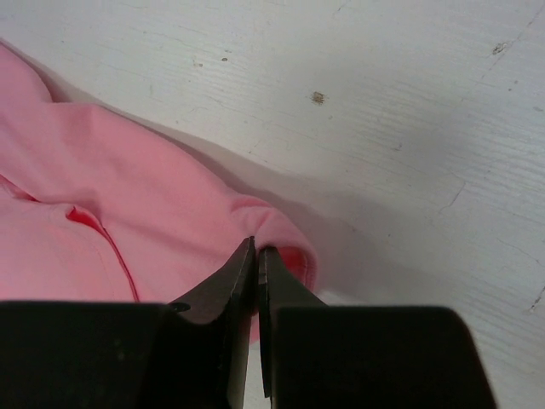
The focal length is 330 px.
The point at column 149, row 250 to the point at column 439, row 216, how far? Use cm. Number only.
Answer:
16.2
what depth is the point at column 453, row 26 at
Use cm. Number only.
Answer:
13.2
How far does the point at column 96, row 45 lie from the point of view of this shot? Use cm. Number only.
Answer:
20.7
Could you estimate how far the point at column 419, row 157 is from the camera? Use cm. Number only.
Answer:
14.5
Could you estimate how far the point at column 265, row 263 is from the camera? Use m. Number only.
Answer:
0.110
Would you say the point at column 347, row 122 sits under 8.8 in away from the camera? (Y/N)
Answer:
Y
